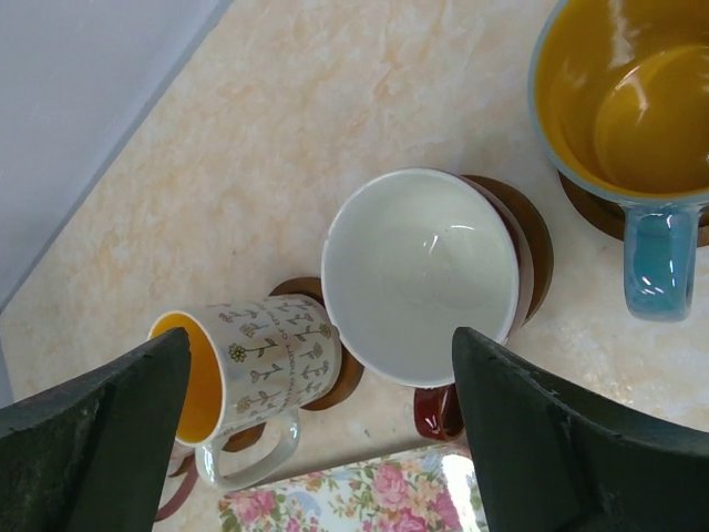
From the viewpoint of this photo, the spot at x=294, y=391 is 12.9 inches away.
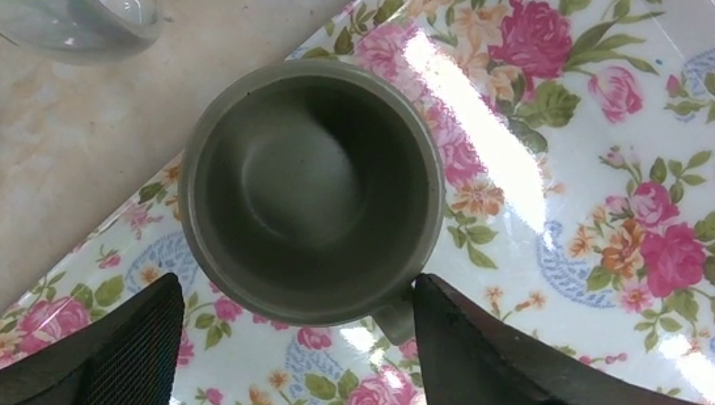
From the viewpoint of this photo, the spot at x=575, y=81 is 7.9 inches away.
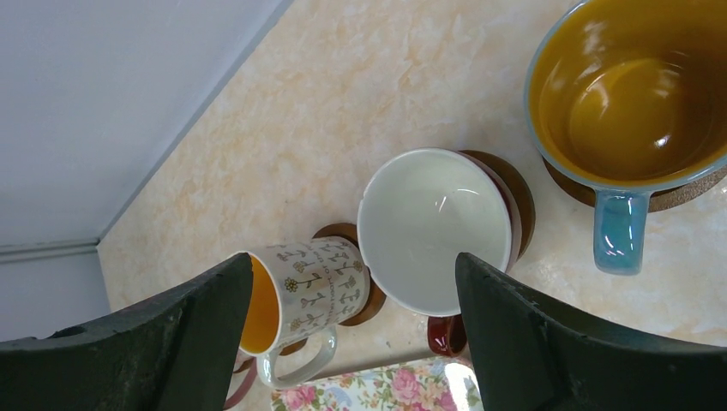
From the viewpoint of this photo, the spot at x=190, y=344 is 3.6 inches away.
